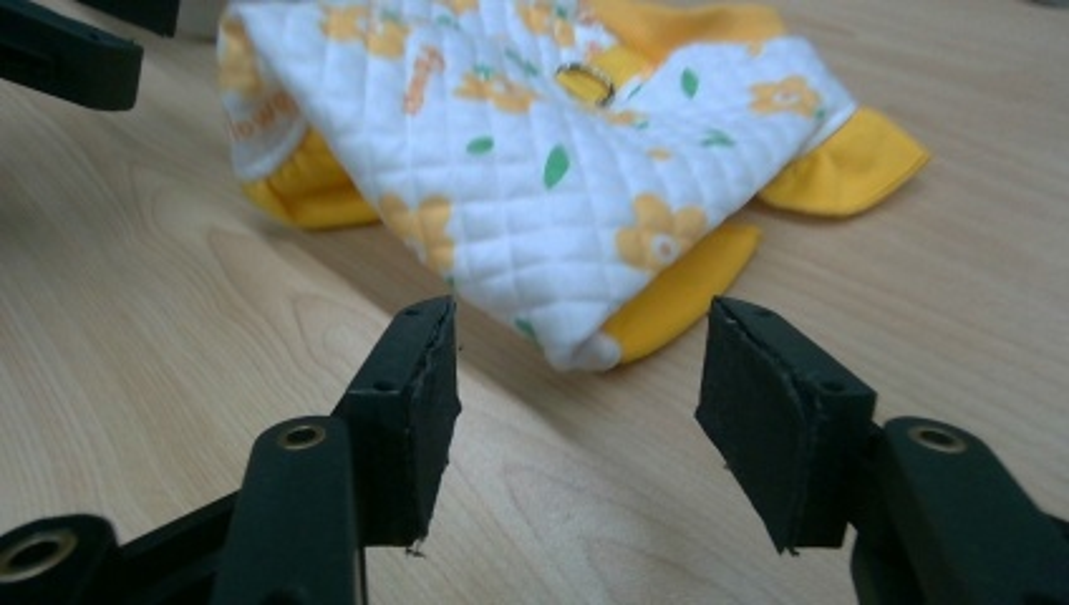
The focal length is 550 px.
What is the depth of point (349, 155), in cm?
14.9
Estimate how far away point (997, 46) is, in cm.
25.8
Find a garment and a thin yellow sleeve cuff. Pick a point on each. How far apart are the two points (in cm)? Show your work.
Garment: at (417, 122), depth ≈ 15.1 cm
Thin yellow sleeve cuff: at (840, 180), depth ≈ 19.5 cm
Difference in the image plane ≈ 14.2 cm
Depth difference = 19.5 - 15.1 = 4.4 cm
Distance = √(difference in the image plane² + depth difference²) = √(14.2² + 4.4²) = 14.9 cm
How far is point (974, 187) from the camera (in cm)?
20.2
